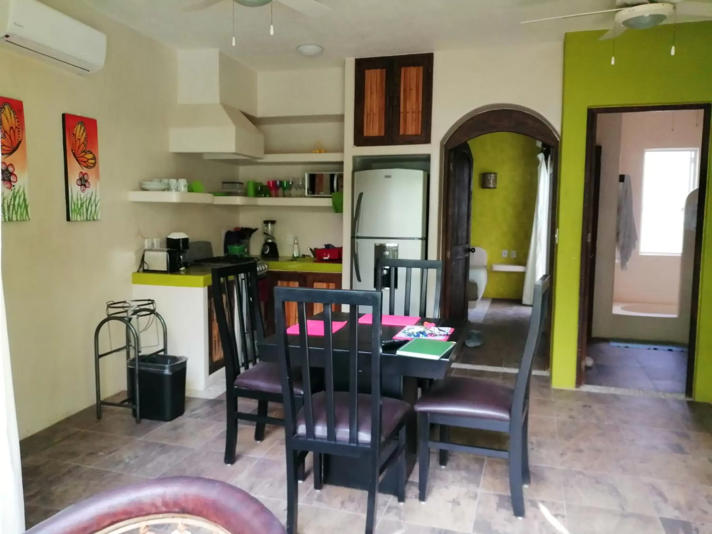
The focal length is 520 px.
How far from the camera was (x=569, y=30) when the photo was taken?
3.68m

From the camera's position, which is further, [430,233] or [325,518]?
[430,233]

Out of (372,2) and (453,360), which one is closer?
(453,360)

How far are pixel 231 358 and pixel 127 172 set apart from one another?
6.14ft

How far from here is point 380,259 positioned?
3.23m

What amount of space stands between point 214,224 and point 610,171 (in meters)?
3.81

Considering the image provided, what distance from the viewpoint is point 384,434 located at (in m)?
2.08

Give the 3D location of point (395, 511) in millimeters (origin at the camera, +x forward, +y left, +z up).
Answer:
(2287, -171, -1072)

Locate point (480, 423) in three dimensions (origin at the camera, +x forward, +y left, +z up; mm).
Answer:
(2283, -542, -685)

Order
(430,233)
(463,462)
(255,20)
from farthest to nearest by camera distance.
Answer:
(430,233)
(255,20)
(463,462)

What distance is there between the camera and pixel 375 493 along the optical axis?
200cm

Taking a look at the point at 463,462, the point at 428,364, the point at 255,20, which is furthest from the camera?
the point at 255,20

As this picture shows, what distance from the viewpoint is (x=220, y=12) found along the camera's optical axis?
3389mm

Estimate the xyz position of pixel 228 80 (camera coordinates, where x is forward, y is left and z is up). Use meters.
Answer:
(4.38, 1.07, 1.57)

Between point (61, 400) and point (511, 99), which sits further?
point (511, 99)

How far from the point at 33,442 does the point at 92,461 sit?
476 mm

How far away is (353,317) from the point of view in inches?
73.7

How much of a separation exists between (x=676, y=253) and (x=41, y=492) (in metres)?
7.26

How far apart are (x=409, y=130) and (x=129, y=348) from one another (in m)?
2.67

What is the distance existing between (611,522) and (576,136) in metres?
2.62

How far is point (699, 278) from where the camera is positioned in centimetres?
366

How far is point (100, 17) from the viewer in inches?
134

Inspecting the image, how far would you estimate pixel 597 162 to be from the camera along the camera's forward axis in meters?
4.97
